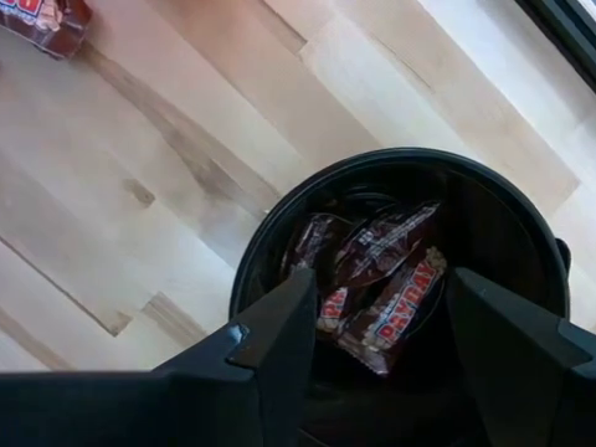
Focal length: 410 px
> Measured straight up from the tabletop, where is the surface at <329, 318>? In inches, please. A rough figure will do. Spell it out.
One inch
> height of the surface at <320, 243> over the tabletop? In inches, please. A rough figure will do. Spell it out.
Two inches
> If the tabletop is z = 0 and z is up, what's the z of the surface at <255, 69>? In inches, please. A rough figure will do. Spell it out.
Zero inches
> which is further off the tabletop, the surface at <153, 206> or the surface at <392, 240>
The surface at <392, 240>
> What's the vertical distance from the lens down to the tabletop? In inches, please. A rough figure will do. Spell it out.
Eleven inches
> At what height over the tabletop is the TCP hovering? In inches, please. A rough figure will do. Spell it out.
Seven inches
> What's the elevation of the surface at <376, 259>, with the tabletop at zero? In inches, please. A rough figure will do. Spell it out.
Two inches
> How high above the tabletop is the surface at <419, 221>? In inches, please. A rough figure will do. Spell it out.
Two inches
